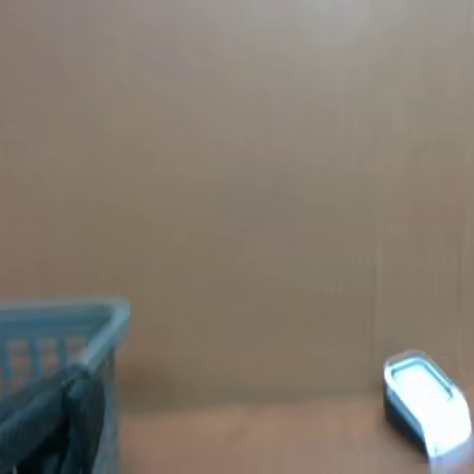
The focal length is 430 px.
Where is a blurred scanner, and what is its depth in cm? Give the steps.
Location: (428, 408)
Endpoints: (399, 433), (456, 384)
Size in pixels = sqrt((456 - 399)**2 + (433 - 384)**2) = 75 px
Physical size ~ 11.7 cm
Distance from the camera = focal length * physical size / size in pixels = 430 * 11.7 / 75 = 67.1 cm
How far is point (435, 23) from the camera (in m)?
0.625
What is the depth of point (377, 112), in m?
0.656
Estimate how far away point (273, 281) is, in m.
0.718
